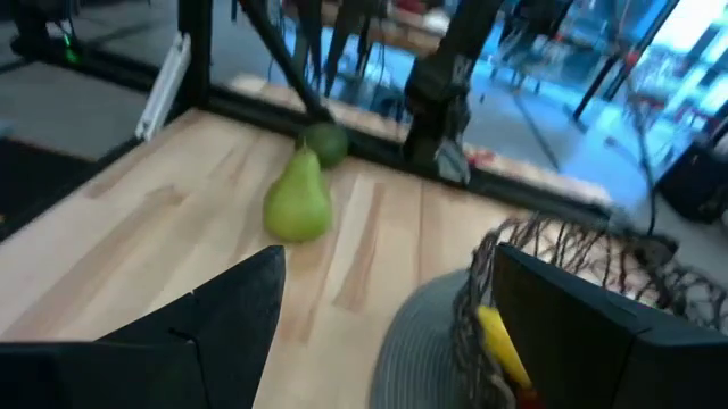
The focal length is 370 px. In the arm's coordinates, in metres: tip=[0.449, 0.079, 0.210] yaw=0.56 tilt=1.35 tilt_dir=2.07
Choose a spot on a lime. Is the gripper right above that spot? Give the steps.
Lime: pixel (327, 144)
Where the gripper would land: below the picture
Error right in the picture ≈ -0.023 m
Error up in the picture ≈ 0.380 m
Picture right, in the arm's axes = (cos(yaw), sin(yaw)) = (cos(0.56), sin(0.56)) = (0.847, 0.531)
Picture up, in the arm's axes = (-sin(yaw), cos(yaw)) = (-0.531, 0.847)
Move = error right · picture right + error up · picture up = -0.023 · (0.847, 0.531) + 0.380 · (-0.531, 0.847) = (-0.221, 0.310) m
Target = tip + move = (0.449, 0.079) + (-0.221, 0.310) = (0.228, 0.389) m
Length of the move = √((-0.221)² + 0.310²) = 0.381 m
Lined up (within 0.02 m)? 0.381 ≥ 0.02, so no
